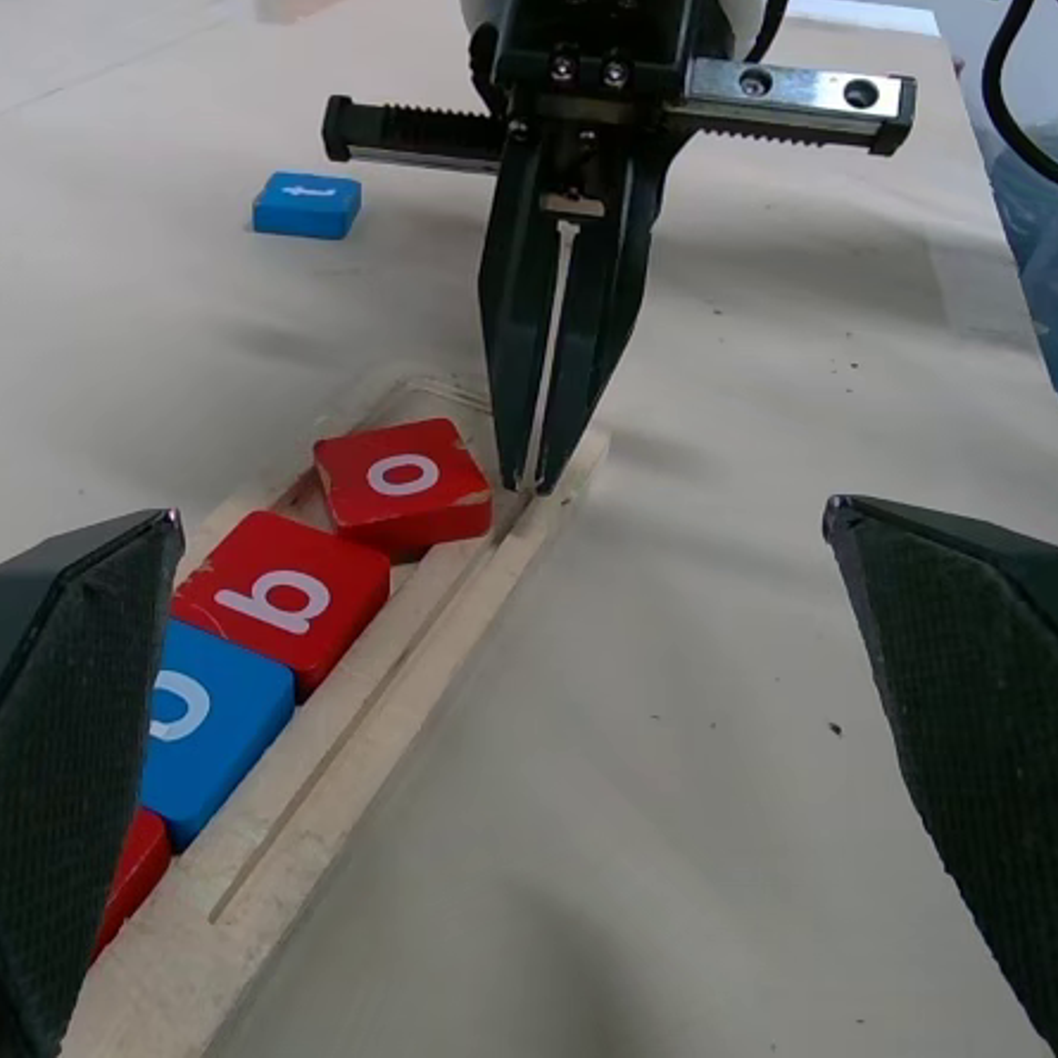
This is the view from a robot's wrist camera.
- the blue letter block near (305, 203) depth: 30 centimetres
